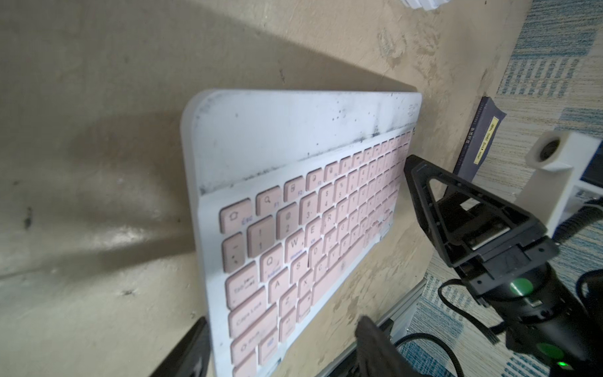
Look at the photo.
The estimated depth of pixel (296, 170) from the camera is 11.5 centimeters.
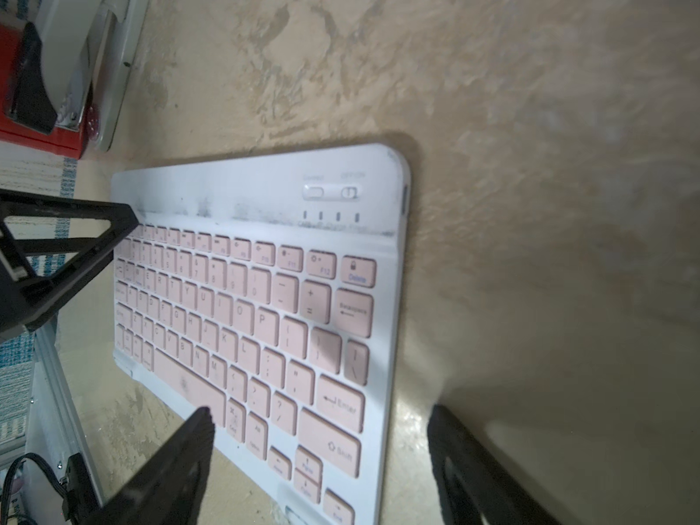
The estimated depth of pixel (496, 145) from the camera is 9.0 centimeters.
